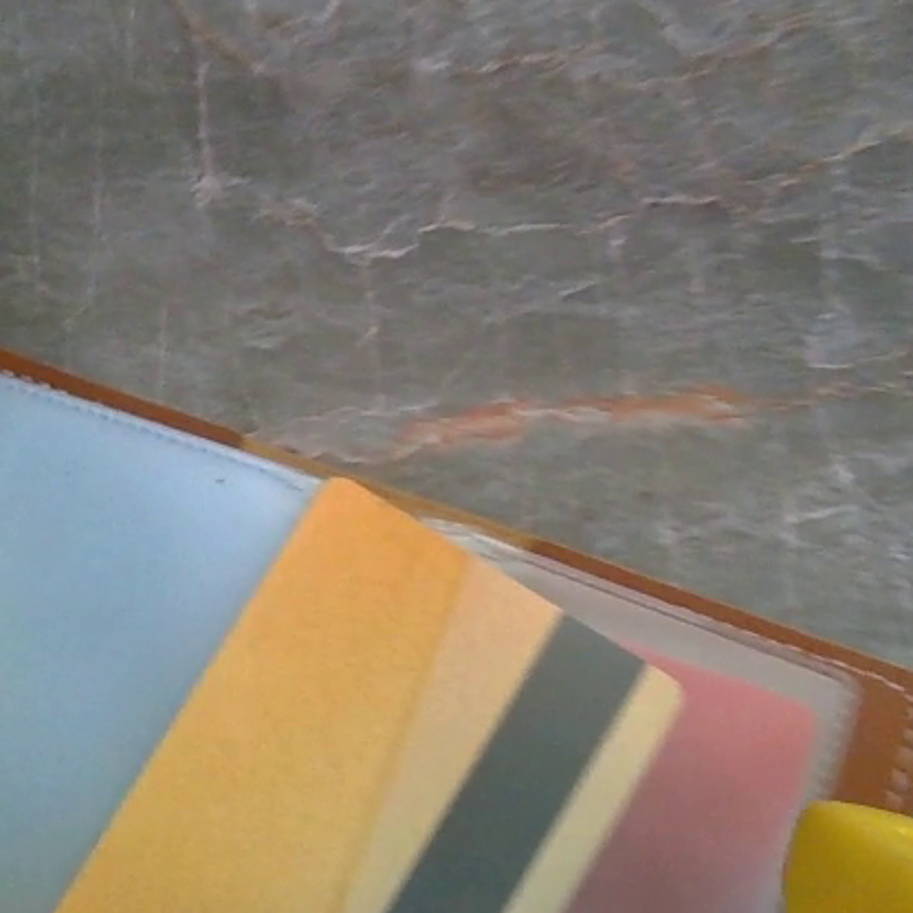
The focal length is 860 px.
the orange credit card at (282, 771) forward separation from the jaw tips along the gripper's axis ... 0.02 meters
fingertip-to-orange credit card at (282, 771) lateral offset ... 0.01 meters left
